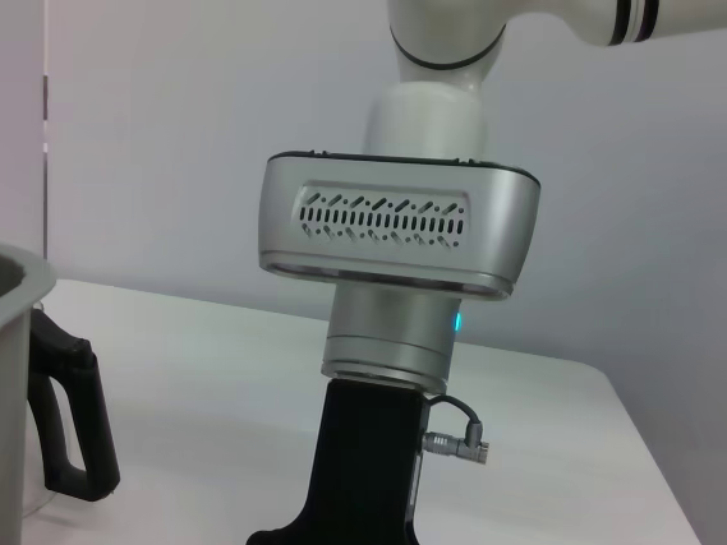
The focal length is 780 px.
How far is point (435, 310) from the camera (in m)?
0.31
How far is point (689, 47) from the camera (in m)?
0.70
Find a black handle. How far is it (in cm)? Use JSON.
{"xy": [64, 358], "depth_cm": 40.6}
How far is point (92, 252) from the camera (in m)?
0.84
